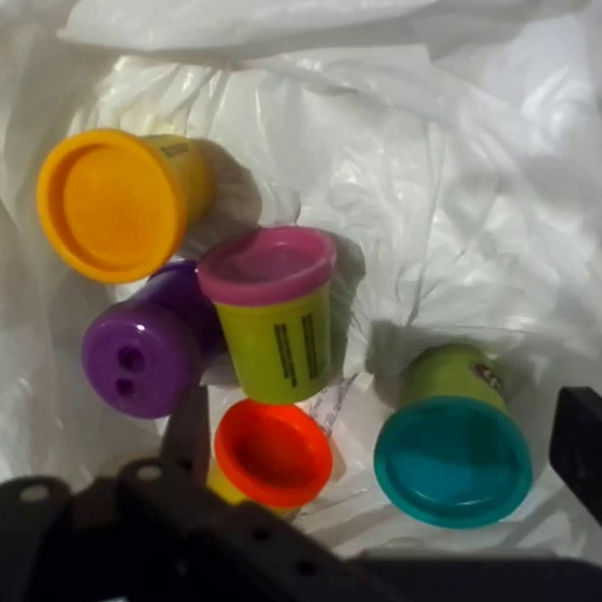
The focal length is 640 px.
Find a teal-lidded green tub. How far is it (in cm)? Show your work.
Pixel: (452, 447)
Opposite edges: (410, 364), (480, 527)
Size in the image = √((480 − 410)² + (527 − 364)²) = 177 px
Real size ≈ 6.2 cm
Distance from the camera = focal length × real size / size in the image = 640 × 6.2 / 177 = 22.4 cm
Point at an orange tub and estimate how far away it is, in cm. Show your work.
Pixel: (118, 205)
Opposite edges: (116, 284), (131, 134)
Size in the image = √((131 − 116)² + (284 − 134)²) = 151 px
Real size ≈ 5.0 cm
Distance from the camera = focal length × real size / size in the image = 640 × 5.0 / 151 = 21.2 cm
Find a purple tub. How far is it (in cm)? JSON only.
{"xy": [146, 351], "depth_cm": 23.0}
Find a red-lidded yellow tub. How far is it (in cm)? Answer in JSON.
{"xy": [272, 452], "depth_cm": 27.2}
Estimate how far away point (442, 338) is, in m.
0.25
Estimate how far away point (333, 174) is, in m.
0.23
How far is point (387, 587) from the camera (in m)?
0.08
